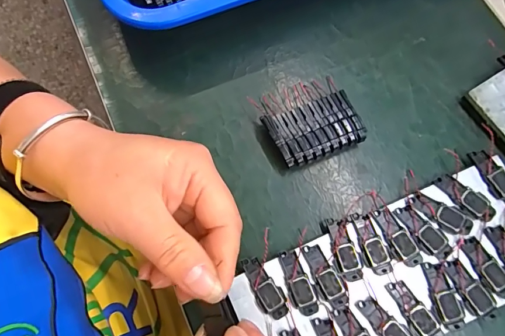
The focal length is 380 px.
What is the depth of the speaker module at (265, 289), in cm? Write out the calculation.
Endpoints: (250, 260), (281, 318)
True size ≈ 4.0 cm
Apparent size = sqrt((281 - 250)^2 + (318 - 260)^2) = 66 px
Distance from the camera = focal length * true size / apparent size = 380 * 4.0 / 66 = 23.0 cm
